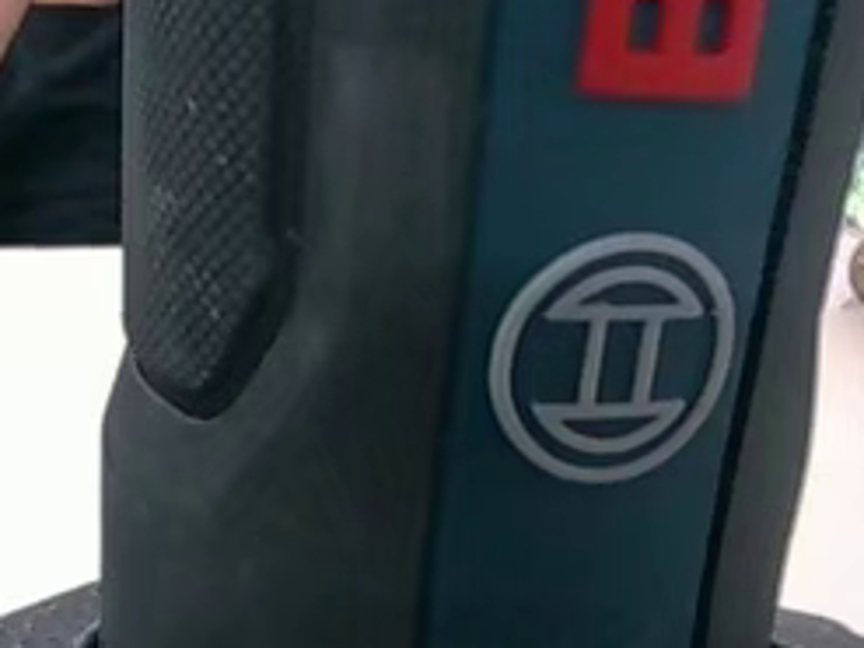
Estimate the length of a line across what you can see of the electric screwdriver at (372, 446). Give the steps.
True span: about 3.4 cm
Edge pixels: (105, 437), (801, 463)
Apparent span = sqrt((801 - 105)^2 + (463 - 437)^2) = 696 px
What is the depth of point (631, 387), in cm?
6.1
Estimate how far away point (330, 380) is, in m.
0.06
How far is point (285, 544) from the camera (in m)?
0.06
